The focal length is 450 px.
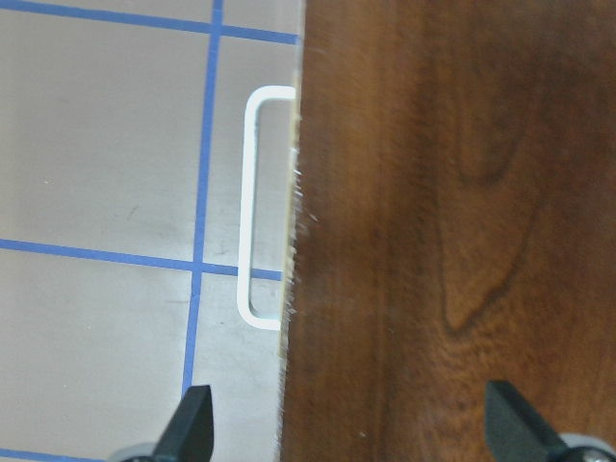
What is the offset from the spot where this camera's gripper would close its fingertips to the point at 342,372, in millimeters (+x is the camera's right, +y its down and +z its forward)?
(6, 26, 105)

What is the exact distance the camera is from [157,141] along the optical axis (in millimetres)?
454

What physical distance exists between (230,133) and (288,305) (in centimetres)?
25.1

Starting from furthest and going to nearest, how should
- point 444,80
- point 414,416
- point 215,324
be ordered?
point 215,324 → point 414,416 → point 444,80

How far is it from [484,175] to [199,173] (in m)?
0.298

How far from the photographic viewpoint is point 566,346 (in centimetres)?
26.6

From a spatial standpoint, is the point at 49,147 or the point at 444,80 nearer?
the point at 444,80

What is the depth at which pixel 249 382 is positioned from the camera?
19.32 inches

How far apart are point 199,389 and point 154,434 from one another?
422 mm

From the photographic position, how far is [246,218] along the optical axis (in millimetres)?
466

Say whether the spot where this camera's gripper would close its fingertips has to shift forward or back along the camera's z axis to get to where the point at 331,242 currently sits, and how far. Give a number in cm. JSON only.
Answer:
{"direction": "forward", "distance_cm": 9.4}

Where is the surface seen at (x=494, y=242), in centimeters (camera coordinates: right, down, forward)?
(10.6, 0.5, 25.7)

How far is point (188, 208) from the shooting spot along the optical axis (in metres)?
0.464

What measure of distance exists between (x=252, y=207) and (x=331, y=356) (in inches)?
9.29

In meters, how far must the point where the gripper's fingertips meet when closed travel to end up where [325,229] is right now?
0.111

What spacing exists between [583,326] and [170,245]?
1.223 ft

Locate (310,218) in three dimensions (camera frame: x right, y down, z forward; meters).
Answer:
(0.000, -0.008, 0.252)

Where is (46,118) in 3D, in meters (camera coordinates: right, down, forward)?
(-0.267, -0.115, 0.450)

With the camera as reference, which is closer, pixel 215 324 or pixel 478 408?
pixel 478 408

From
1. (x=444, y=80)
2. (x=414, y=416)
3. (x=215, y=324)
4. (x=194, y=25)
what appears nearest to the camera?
(x=444, y=80)

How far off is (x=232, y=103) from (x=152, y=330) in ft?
0.836

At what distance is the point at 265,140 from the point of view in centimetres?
45.6

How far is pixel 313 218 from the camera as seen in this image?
25.2 cm

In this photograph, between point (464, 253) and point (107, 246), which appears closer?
point (464, 253)

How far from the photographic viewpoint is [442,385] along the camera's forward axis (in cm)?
26.8

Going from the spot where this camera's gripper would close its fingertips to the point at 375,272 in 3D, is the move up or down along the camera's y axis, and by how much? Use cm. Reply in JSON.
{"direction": "up", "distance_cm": 3.4}

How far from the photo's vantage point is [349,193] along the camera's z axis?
0.251 meters
